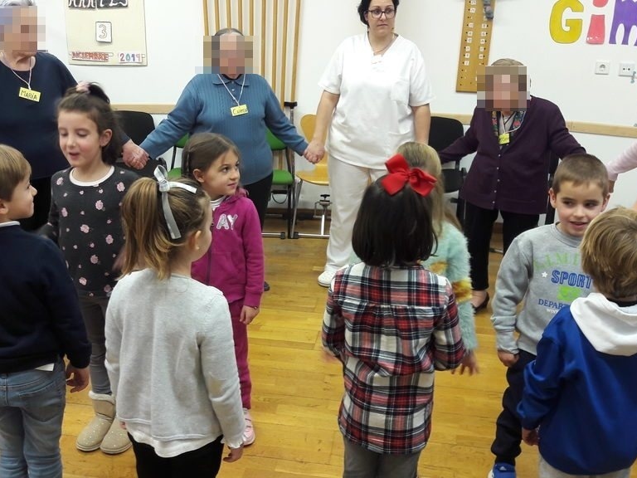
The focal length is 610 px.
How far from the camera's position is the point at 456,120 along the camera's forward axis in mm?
4451

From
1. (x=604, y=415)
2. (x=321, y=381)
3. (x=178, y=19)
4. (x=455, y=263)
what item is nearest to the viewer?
(x=604, y=415)

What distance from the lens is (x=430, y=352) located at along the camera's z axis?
1.40 metres

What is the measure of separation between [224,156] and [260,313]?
154 centimetres

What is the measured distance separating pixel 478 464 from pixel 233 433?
1.11 m

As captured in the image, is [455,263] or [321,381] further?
[321,381]

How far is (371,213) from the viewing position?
1.30 m

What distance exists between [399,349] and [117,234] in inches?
39.0

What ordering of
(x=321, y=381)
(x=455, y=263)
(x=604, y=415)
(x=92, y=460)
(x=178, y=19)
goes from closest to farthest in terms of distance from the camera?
(x=604, y=415) → (x=455, y=263) → (x=92, y=460) → (x=321, y=381) → (x=178, y=19)

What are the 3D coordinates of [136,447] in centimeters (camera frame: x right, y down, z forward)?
(-42, 48, 137)

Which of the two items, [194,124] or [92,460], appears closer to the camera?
[92,460]

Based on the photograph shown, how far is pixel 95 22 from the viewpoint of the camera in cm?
452

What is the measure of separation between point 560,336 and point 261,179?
5.85 feet

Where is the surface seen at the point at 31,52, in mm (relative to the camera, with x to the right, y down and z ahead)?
(-1078, -698, 2247)

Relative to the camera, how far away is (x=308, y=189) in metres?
4.95

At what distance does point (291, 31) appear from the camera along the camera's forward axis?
4.54 m

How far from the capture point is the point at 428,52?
4.46m

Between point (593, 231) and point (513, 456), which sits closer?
point (593, 231)

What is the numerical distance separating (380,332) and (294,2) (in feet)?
12.1

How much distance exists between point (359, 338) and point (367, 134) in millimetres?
2029

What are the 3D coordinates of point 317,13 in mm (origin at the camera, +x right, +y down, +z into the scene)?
(-10, -1666, 4481)

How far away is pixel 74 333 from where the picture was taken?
1.47m

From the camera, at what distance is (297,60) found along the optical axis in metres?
4.61
